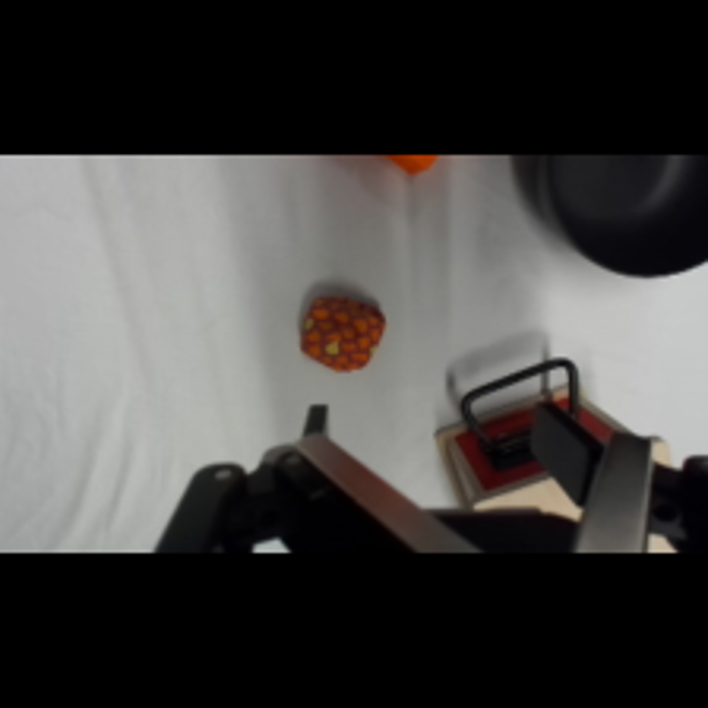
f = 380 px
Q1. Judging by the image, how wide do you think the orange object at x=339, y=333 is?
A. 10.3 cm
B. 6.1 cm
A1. B. 6.1 cm

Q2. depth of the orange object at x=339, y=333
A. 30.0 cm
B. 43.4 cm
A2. A. 30.0 cm

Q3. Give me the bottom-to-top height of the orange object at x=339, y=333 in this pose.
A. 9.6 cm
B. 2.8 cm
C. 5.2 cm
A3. C. 5.2 cm

